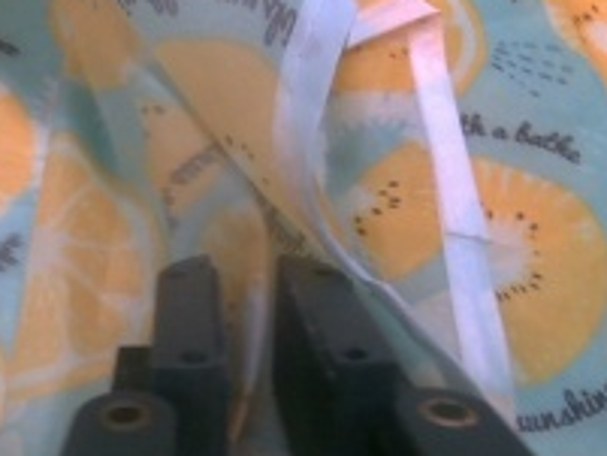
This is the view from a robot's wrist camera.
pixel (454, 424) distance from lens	6.9 cm
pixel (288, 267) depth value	9.9 cm
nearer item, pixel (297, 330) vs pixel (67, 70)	pixel (297, 330)
